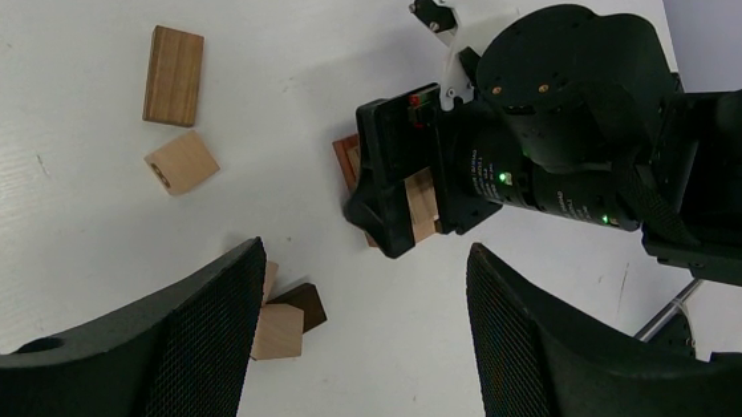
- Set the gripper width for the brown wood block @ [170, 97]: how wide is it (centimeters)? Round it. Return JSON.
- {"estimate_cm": 3}
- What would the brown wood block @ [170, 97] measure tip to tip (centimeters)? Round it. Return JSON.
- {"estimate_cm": 6}
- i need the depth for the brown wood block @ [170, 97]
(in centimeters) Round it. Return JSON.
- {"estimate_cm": 33}
